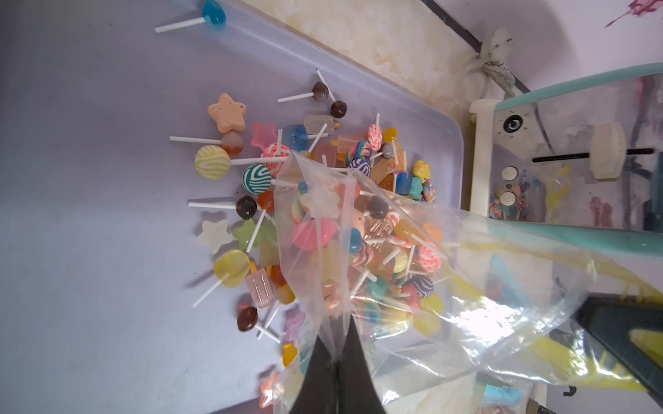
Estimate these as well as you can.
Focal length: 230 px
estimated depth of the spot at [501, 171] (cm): 26.9
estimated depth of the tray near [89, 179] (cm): 12.3
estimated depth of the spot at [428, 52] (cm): 27.0
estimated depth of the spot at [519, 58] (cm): 40.6
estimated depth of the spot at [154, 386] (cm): 14.2
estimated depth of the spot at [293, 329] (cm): 18.6
